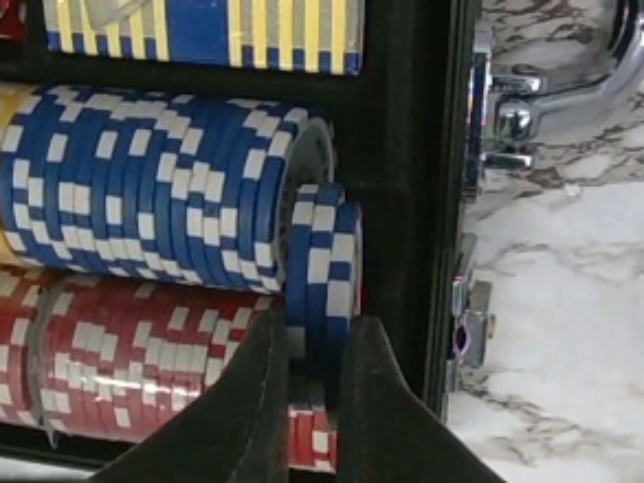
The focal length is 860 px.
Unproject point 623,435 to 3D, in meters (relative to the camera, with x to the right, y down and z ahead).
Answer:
(0.077, 0.050, 0.217)

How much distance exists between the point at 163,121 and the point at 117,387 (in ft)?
0.191

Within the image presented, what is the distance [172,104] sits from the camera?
0.567 ft

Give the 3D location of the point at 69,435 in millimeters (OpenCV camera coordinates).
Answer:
(-61, 47, 213)

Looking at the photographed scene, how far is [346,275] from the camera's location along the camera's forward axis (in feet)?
0.475

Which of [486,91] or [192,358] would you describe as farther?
[192,358]

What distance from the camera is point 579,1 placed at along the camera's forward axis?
0.176 m

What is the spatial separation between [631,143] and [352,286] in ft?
0.261

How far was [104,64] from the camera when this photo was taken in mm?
180

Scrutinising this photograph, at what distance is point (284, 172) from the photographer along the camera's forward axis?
162 millimetres

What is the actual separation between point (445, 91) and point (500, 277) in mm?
68

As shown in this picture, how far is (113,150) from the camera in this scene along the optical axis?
16.8 centimetres

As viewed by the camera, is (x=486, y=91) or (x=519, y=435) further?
(x=519, y=435)

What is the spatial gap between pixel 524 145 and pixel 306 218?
0.148 feet

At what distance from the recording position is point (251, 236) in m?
0.163

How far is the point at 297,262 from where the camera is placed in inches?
5.81

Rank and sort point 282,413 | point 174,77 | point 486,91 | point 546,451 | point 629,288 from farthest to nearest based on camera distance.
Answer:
1. point 546,451
2. point 629,288
3. point 174,77
4. point 486,91
5. point 282,413

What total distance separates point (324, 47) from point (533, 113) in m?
0.041

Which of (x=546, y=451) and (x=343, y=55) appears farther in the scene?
(x=546, y=451)

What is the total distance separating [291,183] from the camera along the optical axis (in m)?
0.165

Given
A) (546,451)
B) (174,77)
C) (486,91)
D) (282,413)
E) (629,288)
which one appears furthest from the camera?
(546,451)

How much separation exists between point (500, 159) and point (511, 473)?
0.344 feet

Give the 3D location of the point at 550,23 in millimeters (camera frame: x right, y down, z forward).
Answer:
(49, -46, 180)
